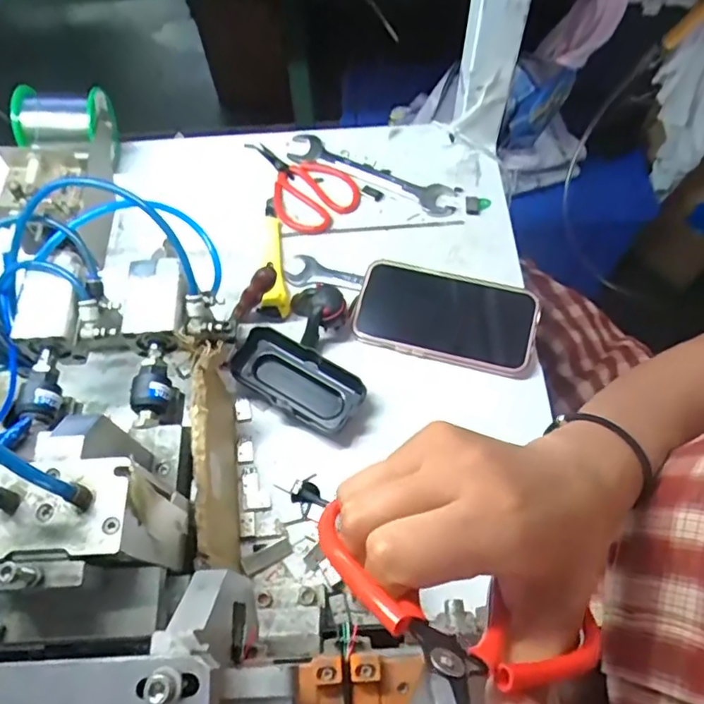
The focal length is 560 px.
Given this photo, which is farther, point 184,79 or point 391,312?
point 184,79

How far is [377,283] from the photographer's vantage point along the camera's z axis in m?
0.501

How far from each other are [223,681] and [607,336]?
1.736 ft

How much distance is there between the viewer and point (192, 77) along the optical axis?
1.599 m

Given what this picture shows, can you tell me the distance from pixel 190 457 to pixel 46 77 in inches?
72.85

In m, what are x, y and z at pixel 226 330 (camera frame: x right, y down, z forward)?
(-0.107, -0.018, 0.483)

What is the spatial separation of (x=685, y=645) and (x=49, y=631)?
0.263m

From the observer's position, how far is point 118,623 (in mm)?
251

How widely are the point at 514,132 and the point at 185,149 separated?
52.1 cm

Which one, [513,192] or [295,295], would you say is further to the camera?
[513,192]

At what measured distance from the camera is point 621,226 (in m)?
1.037

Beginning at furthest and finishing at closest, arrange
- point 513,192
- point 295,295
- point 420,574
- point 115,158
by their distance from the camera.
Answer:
point 513,192 → point 115,158 → point 295,295 → point 420,574

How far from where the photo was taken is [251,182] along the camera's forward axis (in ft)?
1.884

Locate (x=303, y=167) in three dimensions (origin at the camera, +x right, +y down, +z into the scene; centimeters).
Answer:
(-4.9, -18.8, 57.4)

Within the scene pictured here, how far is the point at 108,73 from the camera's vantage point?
66.14 inches

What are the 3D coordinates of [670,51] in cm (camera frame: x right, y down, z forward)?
(46.2, -43.6, 81.8)

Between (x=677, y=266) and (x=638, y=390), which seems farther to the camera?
(x=677, y=266)

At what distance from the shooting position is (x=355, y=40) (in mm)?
894

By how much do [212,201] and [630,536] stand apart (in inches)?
18.80

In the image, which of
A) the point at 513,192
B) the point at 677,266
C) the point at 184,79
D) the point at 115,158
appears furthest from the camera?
the point at 184,79

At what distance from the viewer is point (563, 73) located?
2.751ft

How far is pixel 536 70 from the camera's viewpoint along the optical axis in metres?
0.834

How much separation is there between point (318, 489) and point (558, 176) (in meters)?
0.803
